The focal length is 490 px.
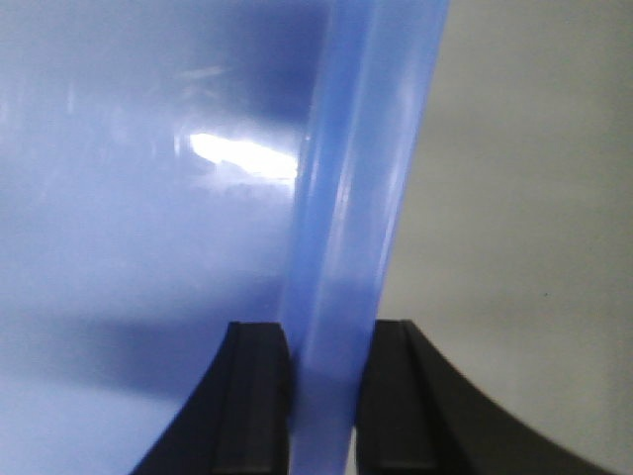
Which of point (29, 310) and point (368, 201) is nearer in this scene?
point (368, 201)

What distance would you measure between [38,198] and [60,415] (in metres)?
0.070

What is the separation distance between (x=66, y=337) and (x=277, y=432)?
10.5 cm

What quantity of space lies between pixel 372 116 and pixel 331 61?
4.7cm

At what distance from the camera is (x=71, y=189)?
0.144m

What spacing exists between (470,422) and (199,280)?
0.101 m

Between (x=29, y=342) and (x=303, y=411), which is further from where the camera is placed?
(x=29, y=342)

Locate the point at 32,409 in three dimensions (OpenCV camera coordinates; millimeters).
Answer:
(-90, 60, 156)

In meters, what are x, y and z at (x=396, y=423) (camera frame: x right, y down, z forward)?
(0.013, 0.032, 0.079)

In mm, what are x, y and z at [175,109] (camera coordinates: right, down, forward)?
(-40, -32, 141)

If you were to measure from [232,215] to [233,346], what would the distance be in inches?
2.30

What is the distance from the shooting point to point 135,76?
13.9 centimetres

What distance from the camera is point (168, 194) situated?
0.480 ft

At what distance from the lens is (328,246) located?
0.344ft

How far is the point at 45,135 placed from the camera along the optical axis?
0.140m

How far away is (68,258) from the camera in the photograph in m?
0.147

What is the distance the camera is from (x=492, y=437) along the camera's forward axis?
0.222ft

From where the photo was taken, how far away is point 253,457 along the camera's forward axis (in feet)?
0.228

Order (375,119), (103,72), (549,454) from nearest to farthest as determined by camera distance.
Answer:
1. (549,454)
2. (375,119)
3. (103,72)

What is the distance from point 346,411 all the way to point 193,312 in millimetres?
73

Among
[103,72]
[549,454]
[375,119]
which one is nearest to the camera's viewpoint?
[549,454]

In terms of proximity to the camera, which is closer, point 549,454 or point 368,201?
point 549,454

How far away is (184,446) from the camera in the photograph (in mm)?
70
